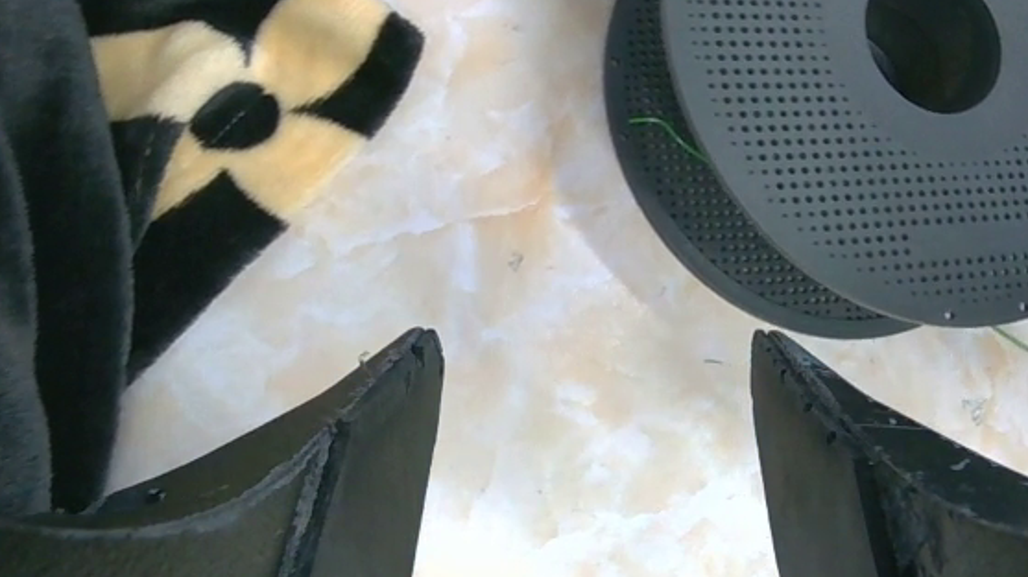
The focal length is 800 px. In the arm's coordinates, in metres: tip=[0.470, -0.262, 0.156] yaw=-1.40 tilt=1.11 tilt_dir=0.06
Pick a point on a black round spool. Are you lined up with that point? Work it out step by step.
Black round spool: at (910, 50)
Going straight down, the gripper lands at: (514, 390)
Offset right in the image ≈ 0.152 m
Offset up in the image ≈ 0.134 m
Image right, in the arm's axes = (cos(yaw), sin(yaw)) = (cos(-1.40), sin(-1.40)) = (0.170, -0.985)
Image up, in the arm's axes = (-sin(yaw), cos(yaw)) = (0.985, 0.170)
Move = offset right * image right + offset up * image up = 0.152 * (0.170, -0.985) + 0.134 * (0.985, 0.170) = (0.158, -0.127) m
New position = tip + move = (0.470, -0.262) + (0.158, -0.127) = (0.628, -0.389) m
Distance to move = sqrt(0.158^2 + (-0.127)^2) = 0.203 m
Lined up (within 0.02 m)? 0.203 >= 0.02, so no
